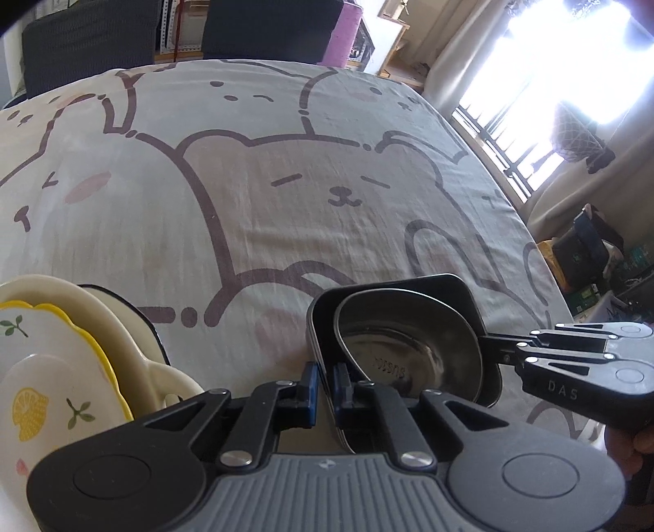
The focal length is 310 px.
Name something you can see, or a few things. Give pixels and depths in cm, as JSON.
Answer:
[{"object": "steel bowl", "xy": [404, 348], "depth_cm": 20.4}, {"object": "black square dish", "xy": [408, 286], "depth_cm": 20.3}]

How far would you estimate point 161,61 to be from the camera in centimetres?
120.5

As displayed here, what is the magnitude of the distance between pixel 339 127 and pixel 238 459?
39.3cm

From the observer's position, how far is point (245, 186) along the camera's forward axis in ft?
0.859

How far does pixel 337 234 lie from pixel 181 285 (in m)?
0.141

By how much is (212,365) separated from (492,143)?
2806 mm

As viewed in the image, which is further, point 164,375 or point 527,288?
point 527,288

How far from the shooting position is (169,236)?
0.713 feet

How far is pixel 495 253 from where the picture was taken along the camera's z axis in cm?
34.3

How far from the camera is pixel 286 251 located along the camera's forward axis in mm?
246

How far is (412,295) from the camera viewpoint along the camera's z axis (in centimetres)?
19.4

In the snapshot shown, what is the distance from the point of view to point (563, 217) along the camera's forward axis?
1.531 m

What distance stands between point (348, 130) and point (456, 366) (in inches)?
12.43

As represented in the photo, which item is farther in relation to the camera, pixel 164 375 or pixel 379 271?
pixel 379 271

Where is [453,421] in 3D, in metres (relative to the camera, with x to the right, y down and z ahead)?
(0.034, 0.032, 0.071)

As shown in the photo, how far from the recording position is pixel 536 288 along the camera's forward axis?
0.349 meters

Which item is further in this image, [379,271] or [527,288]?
[527,288]

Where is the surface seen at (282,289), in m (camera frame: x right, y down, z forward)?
(-0.033, -0.007, 0.230)
